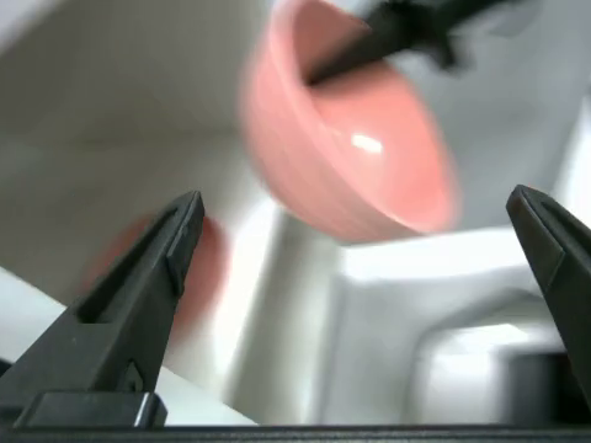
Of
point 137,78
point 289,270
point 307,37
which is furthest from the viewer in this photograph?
point 137,78

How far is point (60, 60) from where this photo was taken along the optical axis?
0.53m

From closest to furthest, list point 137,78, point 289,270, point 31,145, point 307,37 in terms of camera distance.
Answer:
point 307,37, point 289,270, point 137,78, point 31,145

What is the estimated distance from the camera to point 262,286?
0.42 m

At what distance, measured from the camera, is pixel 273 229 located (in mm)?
464

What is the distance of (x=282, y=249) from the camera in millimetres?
444

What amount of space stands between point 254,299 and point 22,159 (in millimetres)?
521

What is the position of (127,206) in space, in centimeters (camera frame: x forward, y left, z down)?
(55.0, 21.6, -2.0)

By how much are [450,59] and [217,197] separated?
337 millimetres

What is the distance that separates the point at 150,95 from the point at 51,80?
0.436 feet

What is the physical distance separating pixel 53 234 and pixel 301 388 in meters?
0.38

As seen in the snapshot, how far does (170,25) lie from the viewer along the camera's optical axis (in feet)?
1.51

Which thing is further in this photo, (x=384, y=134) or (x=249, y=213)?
(x=249, y=213)

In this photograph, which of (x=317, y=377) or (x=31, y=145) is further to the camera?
(x=31, y=145)

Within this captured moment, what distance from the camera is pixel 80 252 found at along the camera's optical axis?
512 millimetres

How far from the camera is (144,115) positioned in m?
0.57

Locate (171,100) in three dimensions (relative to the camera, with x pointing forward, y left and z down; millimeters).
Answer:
(544, 158, -157)

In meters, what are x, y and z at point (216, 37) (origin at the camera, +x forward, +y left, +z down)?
(0.463, 0.086, -0.204)

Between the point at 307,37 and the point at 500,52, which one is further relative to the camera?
the point at 500,52

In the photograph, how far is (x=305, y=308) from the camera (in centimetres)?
42.6

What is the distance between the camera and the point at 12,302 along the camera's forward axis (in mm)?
165

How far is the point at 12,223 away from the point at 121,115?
0.21 metres

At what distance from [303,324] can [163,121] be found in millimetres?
344
